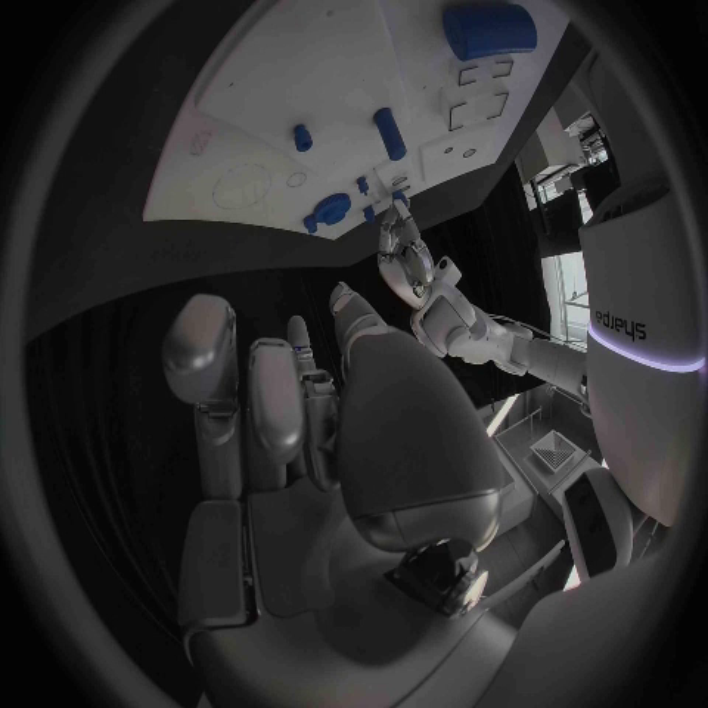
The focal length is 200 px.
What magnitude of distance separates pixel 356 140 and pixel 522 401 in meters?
3.115

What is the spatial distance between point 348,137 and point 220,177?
0.120m

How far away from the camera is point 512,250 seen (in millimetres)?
1128

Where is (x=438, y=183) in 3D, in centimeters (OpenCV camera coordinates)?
(17.6, -27.0, 31.4)

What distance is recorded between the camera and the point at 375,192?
0.942 feet

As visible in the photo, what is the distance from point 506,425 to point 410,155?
2.971m

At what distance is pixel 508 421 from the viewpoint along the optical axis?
6.960 feet

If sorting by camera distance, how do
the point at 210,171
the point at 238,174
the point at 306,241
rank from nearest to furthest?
the point at 210,171
the point at 238,174
the point at 306,241

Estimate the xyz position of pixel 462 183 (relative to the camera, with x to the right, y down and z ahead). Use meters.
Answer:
(0.256, -0.310, 0.344)

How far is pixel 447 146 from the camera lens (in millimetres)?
190

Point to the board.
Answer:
(266, 103)

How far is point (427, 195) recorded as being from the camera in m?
0.369

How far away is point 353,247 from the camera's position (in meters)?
0.585

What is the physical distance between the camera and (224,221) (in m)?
0.192

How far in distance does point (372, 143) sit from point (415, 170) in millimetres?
131

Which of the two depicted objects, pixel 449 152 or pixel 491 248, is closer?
pixel 449 152

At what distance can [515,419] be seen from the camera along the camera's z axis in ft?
6.963

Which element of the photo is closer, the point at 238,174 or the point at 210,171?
the point at 210,171
